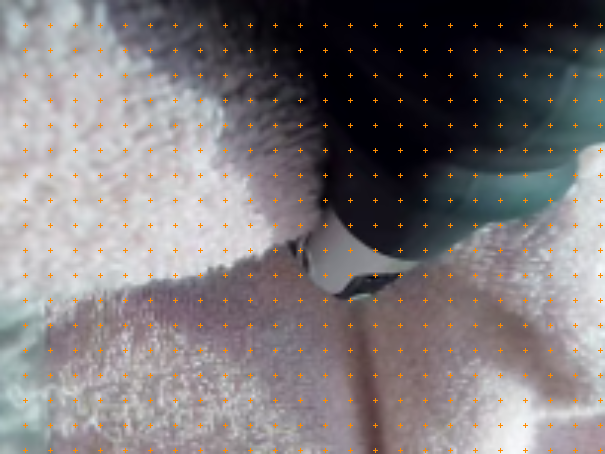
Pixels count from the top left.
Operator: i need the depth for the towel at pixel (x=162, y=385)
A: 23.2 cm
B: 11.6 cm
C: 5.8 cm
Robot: B
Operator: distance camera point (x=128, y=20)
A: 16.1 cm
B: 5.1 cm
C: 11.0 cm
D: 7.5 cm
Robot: D
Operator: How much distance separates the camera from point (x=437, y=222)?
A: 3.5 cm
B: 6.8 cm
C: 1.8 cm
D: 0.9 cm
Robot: B
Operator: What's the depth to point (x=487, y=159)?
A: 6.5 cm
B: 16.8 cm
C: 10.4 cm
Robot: A
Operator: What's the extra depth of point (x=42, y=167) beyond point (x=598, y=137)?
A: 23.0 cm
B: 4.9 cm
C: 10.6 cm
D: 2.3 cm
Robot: D
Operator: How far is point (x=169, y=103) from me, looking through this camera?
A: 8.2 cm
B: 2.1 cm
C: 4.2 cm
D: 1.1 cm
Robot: A
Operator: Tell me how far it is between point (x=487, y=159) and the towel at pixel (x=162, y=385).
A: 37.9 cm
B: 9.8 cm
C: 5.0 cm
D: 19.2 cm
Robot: B
